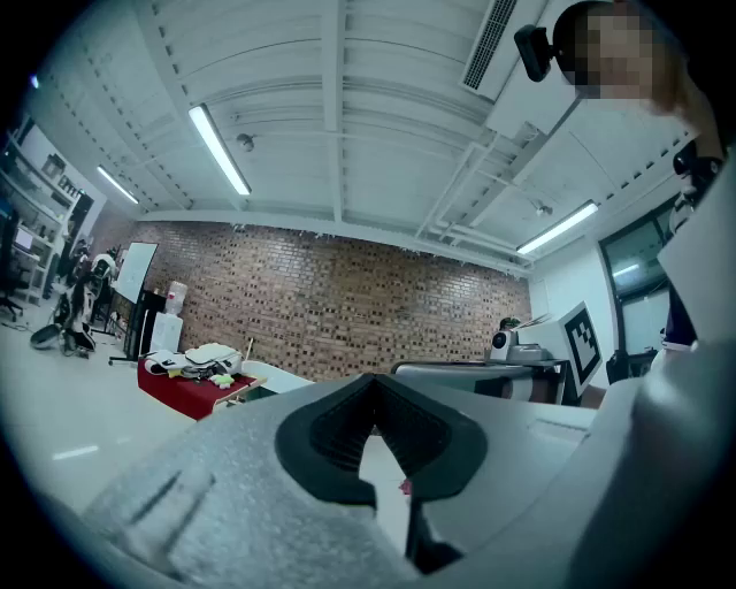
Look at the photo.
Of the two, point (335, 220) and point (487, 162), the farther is point (335, 220).
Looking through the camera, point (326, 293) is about 2.06m away.
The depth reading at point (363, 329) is 1.99m.
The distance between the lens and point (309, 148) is 1.47m.
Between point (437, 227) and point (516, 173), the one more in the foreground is point (516, 173).
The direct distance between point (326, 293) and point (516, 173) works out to 2.42m.
